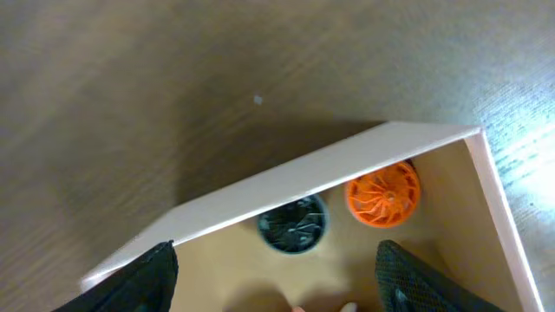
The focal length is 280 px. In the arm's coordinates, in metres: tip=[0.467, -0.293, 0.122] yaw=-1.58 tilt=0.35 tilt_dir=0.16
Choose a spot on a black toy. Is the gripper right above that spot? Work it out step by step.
Black toy: pixel (293, 222)
Going straight down, the gripper lands at: (287, 181)
Gap right in the image: about 0.005 m
Gap up in the image: about -0.024 m
Image right, in the arm's axes = (cos(yaw), sin(yaw)) = (cos(-1.58), sin(-1.58)) = (-0.009, -1.000)
Image up, in the arm's axes = (-sin(yaw), cos(yaw)) = (1.000, -0.009)
Move = gap right * image right + gap up * image up = 0.005 * (-0.009, -1.000) + (-0.024) * (1.000, -0.009) = (-0.024, -0.005) m
Goal = tip + move = (0.467, -0.293) + (-0.024, -0.005) = (0.443, -0.298) m
Length of the move = sqrt((-0.024)^2 + (-0.005)^2) = 0.025 m
Lined up (within 0.02 m)? 0.025 >= 0.02, so no
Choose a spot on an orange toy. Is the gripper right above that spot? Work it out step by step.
Orange toy: pixel (384, 194)
Going straight down, the gripper lands at: (287, 181)
Gap right in the image: about 0.068 m
Gap up in the image: about -0.002 m
Image right, in the arm's axes = (cos(yaw), sin(yaw)) = (cos(-1.58), sin(-1.58)) = (-0.009, -1.000)
Image up, in the arm's axes = (-sin(yaw), cos(yaw)) = (1.000, -0.009)
Move = gap right * image right + gap up * image up = 0.068 * (-0.009, -1.000) + (-0.002) * (1.000, -0.009) = (-0.003, -0.068) m
Goal = tip + move = (0.467, -0.293) + (-0.003, -0.068) = (0.464, -0.361) m
Length of the move = sqrt((-0.003)^2 + (-0.068)^2) = 0.068 m
Lined up (within 0.02 m)? 0.068 >= 0.02, so no
